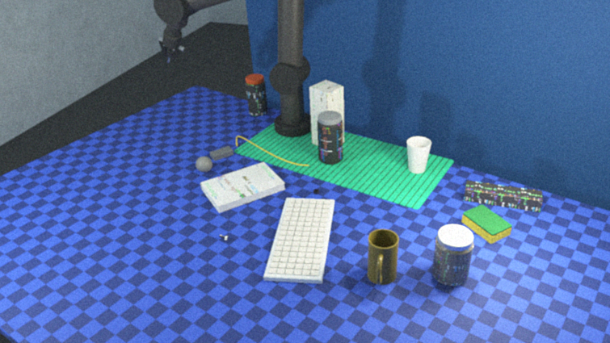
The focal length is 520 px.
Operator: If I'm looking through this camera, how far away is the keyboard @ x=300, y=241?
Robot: Somewhere near 1.25 m.
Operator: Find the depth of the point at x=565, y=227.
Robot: 1.26 m from the camera.
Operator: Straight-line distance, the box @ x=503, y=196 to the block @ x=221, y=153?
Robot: I'd say 0.83 m.
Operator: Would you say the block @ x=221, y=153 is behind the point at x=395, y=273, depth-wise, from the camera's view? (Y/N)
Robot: Y
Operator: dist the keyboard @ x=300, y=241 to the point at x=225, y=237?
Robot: About 0.19 m apart.
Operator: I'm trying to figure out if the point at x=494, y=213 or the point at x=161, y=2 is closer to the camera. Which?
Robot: The point at x=494, y=213 is in front.
